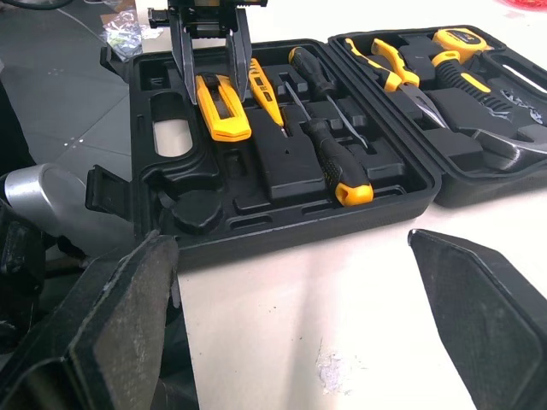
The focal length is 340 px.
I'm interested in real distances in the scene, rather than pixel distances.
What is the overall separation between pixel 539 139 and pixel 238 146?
22.5 centimetres

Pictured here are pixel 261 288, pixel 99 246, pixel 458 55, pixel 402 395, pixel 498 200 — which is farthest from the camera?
pixel 99 246

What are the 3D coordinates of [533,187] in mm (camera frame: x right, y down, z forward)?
(189, -15, 238)

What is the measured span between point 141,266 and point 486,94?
0.319 meters

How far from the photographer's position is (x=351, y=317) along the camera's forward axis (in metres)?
0.175

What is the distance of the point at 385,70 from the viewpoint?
304 mm

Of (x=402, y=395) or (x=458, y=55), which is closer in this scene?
(x=402, y=395)

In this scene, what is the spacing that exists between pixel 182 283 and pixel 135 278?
12.5 centimetres

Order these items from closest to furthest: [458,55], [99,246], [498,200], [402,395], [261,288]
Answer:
1. [402,395]
2. [261,288]
3. [498,200]
4. [458,55]
5. [99,246]

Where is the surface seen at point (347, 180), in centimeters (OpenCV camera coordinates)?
(4.7, -1.7, 21.1)

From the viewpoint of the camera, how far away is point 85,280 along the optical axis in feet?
0.216

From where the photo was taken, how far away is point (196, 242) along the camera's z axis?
0.578 feet

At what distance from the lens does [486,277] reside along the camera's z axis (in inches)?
2.58

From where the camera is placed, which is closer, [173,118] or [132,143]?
[132,143]

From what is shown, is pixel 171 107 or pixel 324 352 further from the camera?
pixel 171 107

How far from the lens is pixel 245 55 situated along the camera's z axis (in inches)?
9.93

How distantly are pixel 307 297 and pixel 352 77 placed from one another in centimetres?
20.6

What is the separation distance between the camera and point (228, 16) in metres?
0.249

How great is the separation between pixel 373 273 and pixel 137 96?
0.219 meters

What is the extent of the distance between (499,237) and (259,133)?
0.175 meters

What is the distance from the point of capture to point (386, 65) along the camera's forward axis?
1.062 feet

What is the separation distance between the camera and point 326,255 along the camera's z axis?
19.9 cm

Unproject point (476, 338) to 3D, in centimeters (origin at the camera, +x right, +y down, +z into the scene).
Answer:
(4.2, 2.7, 6.9)
